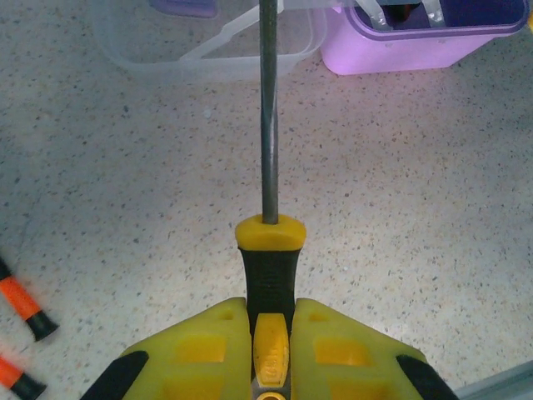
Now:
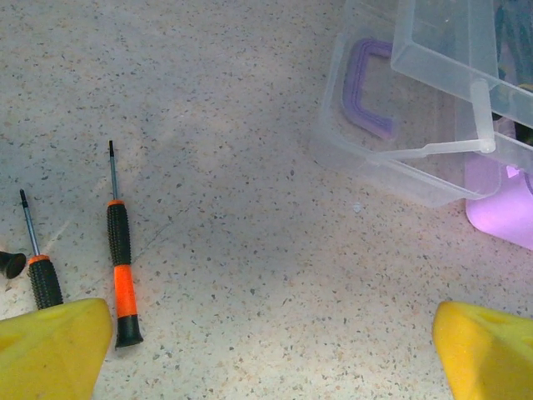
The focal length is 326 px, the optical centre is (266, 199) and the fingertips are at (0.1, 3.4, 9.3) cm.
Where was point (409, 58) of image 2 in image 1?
out of view
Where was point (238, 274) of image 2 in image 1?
[116, 233]
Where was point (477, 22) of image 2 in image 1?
out of view
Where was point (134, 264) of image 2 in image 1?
[17, 271]
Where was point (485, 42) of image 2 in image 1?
out of view
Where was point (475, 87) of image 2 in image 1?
out of view
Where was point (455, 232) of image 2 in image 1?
[317, 89]
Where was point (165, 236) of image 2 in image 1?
[31, 233]
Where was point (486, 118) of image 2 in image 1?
out of view
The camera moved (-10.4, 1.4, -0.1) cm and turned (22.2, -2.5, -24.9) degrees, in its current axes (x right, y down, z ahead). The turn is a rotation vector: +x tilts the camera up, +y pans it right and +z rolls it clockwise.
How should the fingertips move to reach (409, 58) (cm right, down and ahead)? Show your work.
In image 1: out of view, so can't triangulate
Depth ~ 18.7 cm
Right of the camera = (x - centre x) * depth / focal length = (409 - 266) * 18.7 / 326 = 8.2 cm
Down from the camera = (y - centre y) * depth / focal length = (58 - 199) * 18.7 / 326 = -8.1 cm
Offset = (right, down, depth) - fingertips = (8.2, -8.1, 18.7) - (0.1, 3.4, 9.3) = (8.1, -11.5, 9.4) cm
Between the fingers? no
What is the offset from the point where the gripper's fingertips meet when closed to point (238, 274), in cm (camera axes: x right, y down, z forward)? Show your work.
In image 1: (116, 233)
Lens distortion: small
Corrected for the turn = (116, 233) rotated by (-22.2, 2.5, 24.9) degrees = (93, 295)
Disparity in x = 93 - 238 = -145 px
Pixels from centre = 93 - 266 = -173 px
Depth = (focal length * move right - pixels from centre * move ahead) / disparity = (326 * (-10.4) - (-173) * (-0.1)) / (-145) = (-3390.4 - 17.3) / (-145) = -3407.7 / (-145) = 23.5 cm
Right of the camera = (x - centre x) * depth / focal length = (238 - 266) * 23.5 / 326 = -2.0 cm
Down from the camera = (y - centre y) * depth / focal length = (274 - 199) * 23.5 / 326 = 5.4 cm
Offset = (right, down, depth) - fingertips = (-2.0, 5.4, 23.5) - (0.1, 3.4, 9.3) = (-2.1, 2.0, 14.2) cm
Between the fingers? no
